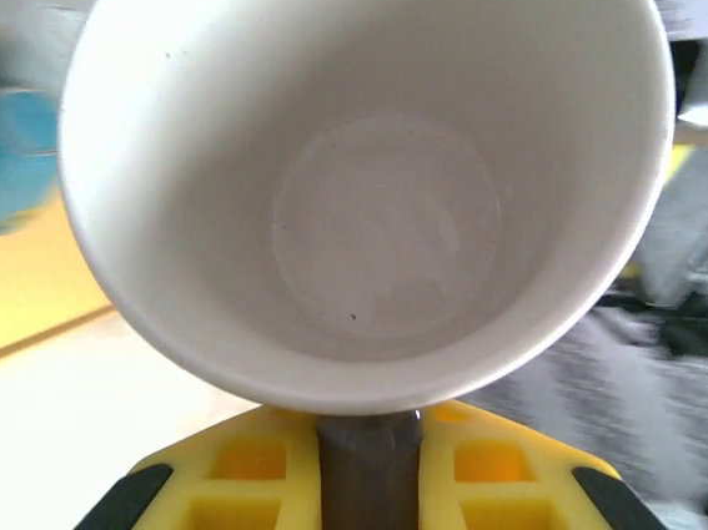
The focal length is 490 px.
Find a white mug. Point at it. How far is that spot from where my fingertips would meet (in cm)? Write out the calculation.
Where the fingertips would meet: pixel (371, 413), depth: about 9.4 cm
White mug: pixel (363, 159), depth: about 13.9 cm
Forward = object depth - fingertip depth = 13.9 - 9.4 = 4.5 cm
Right of the fingertips: about -0.2 cm
Down from the fingertips: about -5.6 cm
Straight-line distance = sqrt(forward^2 + right^2 + down^2) = sqrt(4.5^2 + (-0.2)^2 + (-5.6)^2) = 7.2 cm
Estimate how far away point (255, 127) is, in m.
0.118
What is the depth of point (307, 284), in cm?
13.4
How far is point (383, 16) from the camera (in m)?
0.107
